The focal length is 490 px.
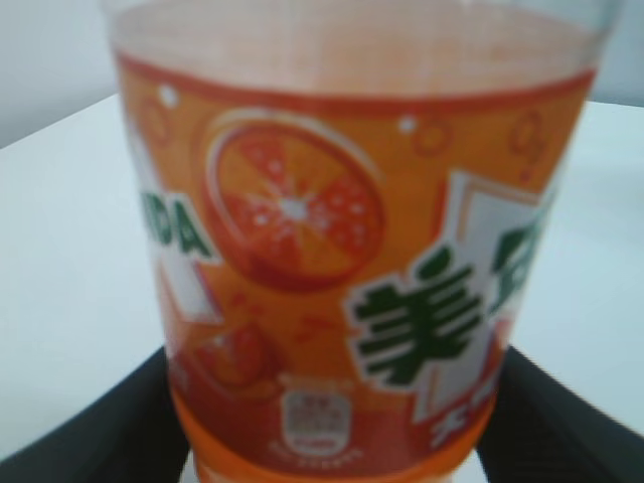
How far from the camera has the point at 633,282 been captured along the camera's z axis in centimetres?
24.1

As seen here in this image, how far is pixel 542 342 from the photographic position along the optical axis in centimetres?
20.8

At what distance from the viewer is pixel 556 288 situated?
0.237m

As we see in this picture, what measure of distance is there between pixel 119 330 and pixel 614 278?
0.238 metres

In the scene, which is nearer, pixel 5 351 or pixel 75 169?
pixel 5 351

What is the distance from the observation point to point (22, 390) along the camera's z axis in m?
0.205

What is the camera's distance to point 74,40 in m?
0.468

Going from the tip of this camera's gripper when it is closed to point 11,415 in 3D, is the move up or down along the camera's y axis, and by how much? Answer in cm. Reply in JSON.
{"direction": "down", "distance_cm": 3.9}

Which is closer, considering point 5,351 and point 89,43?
point 5,351

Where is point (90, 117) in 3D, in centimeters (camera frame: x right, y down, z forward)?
(-20.0, -9.3, 43.0)

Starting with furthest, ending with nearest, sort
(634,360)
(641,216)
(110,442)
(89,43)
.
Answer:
(89,43) > (641,216) > (634,360) > (110,442)

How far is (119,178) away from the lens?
34.5cm

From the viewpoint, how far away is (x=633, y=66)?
0.413 meters

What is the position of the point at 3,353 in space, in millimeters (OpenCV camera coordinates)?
(-140, 57, 220)

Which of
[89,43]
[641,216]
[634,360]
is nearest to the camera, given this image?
[634,360]

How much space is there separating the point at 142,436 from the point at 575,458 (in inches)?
2.75

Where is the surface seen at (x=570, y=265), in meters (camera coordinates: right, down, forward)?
(0.125, 0.020, 0.252)

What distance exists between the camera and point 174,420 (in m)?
0.102

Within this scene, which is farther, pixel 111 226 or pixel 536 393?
pixel 111 226

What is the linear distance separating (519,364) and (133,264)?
0.735ft

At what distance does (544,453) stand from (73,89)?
1.680 feet

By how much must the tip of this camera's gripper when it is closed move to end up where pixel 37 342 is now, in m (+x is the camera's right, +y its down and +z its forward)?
(-0.131, 0.018, 0.106)

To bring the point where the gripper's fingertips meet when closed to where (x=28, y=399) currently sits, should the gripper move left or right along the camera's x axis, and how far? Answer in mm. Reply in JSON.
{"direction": "left", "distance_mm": 121}

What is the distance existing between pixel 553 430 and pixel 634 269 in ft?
0.682

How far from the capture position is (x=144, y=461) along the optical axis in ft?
0.290

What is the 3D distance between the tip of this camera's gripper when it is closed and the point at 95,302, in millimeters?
172
